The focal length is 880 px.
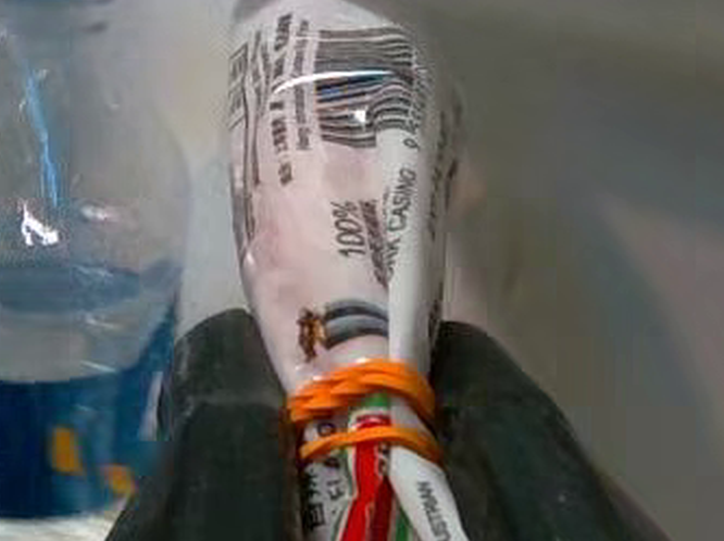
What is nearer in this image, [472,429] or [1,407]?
[472,429]

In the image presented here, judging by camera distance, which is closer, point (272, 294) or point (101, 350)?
point (272, 294)

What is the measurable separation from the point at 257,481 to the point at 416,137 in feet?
0.137

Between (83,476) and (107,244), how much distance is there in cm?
5.2

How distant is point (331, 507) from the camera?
0.222 ft

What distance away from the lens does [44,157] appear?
0.159 m

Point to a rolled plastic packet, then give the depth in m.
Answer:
[348, 324], 0.076 m

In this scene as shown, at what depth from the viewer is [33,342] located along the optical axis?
16.3 cm

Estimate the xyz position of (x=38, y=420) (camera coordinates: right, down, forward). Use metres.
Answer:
(-0.065, 0.030, 0.170)

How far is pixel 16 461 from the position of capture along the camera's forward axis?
172mm

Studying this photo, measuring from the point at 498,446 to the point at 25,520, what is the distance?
5.67 inches

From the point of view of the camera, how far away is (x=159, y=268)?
17.5 cm

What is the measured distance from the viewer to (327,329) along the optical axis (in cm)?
7.6

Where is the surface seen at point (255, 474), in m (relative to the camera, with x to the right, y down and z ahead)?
(-0.008, 0.015, 0.063)

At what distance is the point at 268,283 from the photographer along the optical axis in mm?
82

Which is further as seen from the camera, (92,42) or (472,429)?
(92,42)

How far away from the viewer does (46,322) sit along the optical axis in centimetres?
16.3

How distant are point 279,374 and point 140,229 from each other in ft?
0.333
